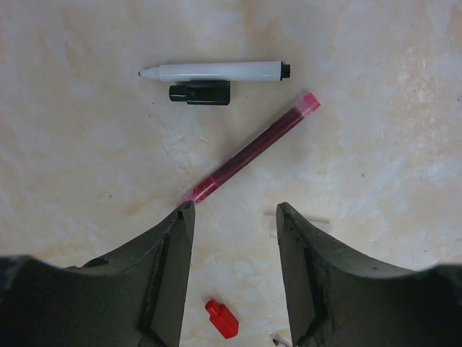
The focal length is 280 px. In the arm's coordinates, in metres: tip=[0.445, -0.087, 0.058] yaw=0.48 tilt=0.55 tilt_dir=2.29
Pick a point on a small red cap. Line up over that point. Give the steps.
Small red cap: at (225, 322)
Going straight down, the gripper lands at: (245, 184)
Offset right in the image ≈ -0.015 m
Offset up in the image ≈ -0.117 m
Image right, in the arm's axes = (cos(yaw), sin(yaw)) = (cos(0.48), sin(0.48)) = (0.887, 0.462)
Image up, in the arm's axes = (-sin(yaw), cos(yaw)) = (-0.462, 0.887)
Move = offset right × image right + offset up × image up = -0.015 × (0.887, 0.462) + (-0.117) × (-0.462, 0.887) = (0.041, -0.111) m
New position = tip + move = (0.445, -0.087) + (0.041, -0.111) = (0.486, -0.198) m
Length of the move = √(0.041² + (-0.111)²) = 0.118 m
Lined up before moving (within 0.02 m)? 0.118 ≥ 0.02, so no
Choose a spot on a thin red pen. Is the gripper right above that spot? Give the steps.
Thin red pen: at (296, 115)
Going straight down, the gripper lands at: (245, 184)
Offset right in the image ≈ 0.029 m
Offset up in the image ≈ 0.046 m
Image right, in the arm's axes = (cos(yaw), sin(yaw)) = (cos(0.48), sin(0.48)) = (0.887, 0.462)
Image up, in the arm's axes = (-sin(yaw), cos(yaw)) = (-0.462, 0.887)
Move = offset right × image right + offset up × image up = 0.029 × (0.887, 0.462) + 0.046 × (-0.462, 0.887) = (0.004, 0.054) m
New position = tip + move = (0.445, -0.087) + (0.004, 0.054) = (0.449, -0.033) m
Length of the move = √(0.004² + 0.054²) = 0.054 m
Lined up (within 0.02 m)? 0.054 ≥ 0.02, so no
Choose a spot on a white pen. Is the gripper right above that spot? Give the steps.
White pen: at (255, 70)
Going straight down, the gripper lands at: (245, 184)
Offset right in the image ≈ 0.007 m
Offset up in the image ≈ 0.070 m
Image right, in the arm's axes = (cos(yaw), sin(yaw)) = (cos(0.48), sin(0.48)) = (0.887, 0.462)
Image up, in the arm's axes = (-sin(yaw), cos(yaw)) = (-0.462, 0.887)
Move = offset right × image right + offset up × image up = 0.007 × (0.887, 0.462) + 0.070 × (-0.462, 0.887) = (-0.026, 0.065) m
New position = tip + move = (0.445, -0.087) + (-0.026, 0.065) = (0.419, -0.022) m
Length of the move = √((-0.026)² + 0.065²) = 0.070 m
Lined up (within 0.02 m)? 0.070 ≥ 0.02, so no
